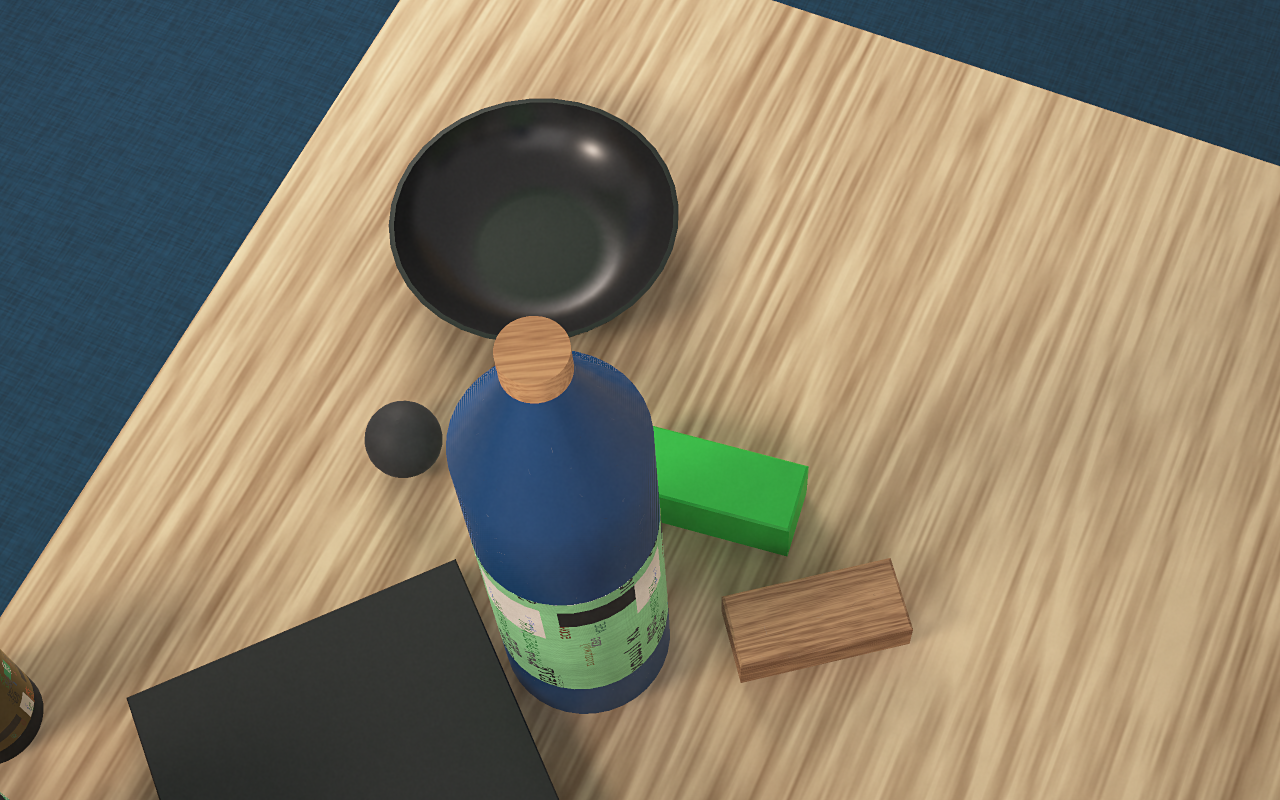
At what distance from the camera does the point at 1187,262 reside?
1.073 meters

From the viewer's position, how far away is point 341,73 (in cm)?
201.3

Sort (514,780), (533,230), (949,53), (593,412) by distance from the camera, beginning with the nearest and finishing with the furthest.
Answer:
(593,412)
(514,780)
(533,230)
(949,53)

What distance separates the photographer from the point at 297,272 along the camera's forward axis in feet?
3.596

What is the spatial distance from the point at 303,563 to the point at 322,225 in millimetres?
220

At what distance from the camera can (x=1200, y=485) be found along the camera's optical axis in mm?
1007

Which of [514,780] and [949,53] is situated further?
[949,53]

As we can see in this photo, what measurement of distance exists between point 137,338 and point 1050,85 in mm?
990

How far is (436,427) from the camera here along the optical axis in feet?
3.313

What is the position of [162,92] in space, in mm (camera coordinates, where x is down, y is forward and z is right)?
(-335, 2012, -521)

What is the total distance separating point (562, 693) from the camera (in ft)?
3.072

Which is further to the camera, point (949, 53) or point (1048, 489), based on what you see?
point (949, 53)

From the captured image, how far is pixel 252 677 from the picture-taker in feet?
3.139

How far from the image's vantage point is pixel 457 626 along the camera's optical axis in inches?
37.99

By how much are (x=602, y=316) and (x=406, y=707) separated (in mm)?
249

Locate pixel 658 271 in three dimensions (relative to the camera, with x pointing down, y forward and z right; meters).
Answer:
(-0.073, 1.043, 0.010)

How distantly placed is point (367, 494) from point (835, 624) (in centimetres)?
27.1

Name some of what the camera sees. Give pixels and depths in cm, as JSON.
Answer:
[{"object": "block", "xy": [816, 620], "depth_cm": 95.4}, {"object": "ball", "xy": [403, 439], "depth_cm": 99.6}]
